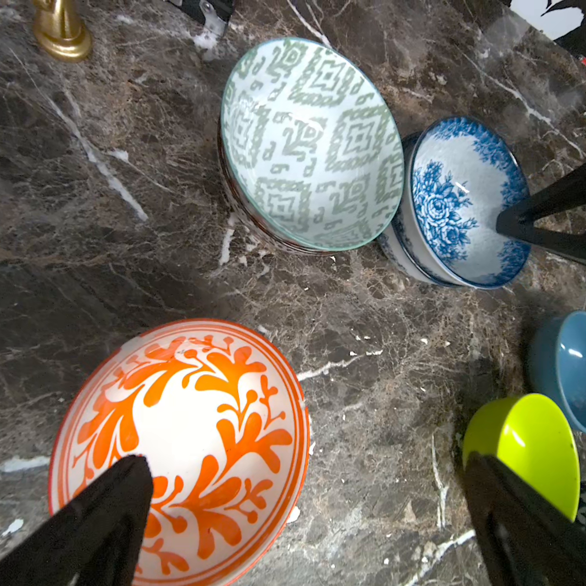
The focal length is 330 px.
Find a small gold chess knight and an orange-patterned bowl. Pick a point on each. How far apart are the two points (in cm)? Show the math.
Small gold chess knight: pixel (63, 35), depth ≈ 19.0 cm
Orange-patterned bowl: pixel (193, 397), depth ≈ 19.4 cm
Gap across the image ≈ 21.1 cm
Depth gap = 19.4 - 19.0 = 0.4 cm
Total distance = √(gap across the image² + depth gap²) = √(21.1² + 0.4²) = 21.1 cm
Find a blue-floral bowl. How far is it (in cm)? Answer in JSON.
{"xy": [467, 181], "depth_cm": 27.1}
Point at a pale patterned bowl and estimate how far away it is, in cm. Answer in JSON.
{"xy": [313, 151], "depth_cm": 23.6}
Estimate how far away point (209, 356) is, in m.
0.19
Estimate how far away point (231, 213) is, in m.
0.24
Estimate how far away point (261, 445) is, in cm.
19.4
